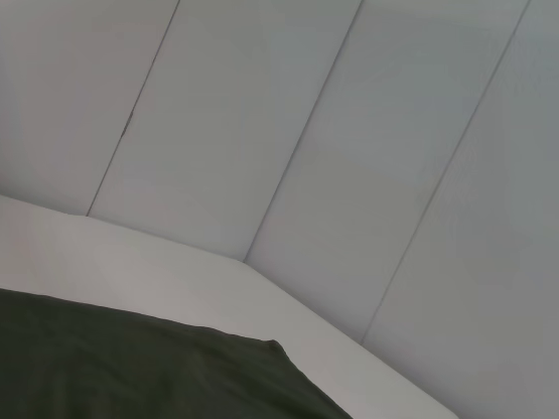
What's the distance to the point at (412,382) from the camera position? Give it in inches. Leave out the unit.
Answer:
41
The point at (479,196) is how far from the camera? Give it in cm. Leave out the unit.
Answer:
105
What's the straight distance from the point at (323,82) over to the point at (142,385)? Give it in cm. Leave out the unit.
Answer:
92
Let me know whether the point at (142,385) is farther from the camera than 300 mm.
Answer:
Yes
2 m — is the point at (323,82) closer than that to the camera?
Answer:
Yes
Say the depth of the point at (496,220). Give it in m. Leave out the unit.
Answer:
1.02
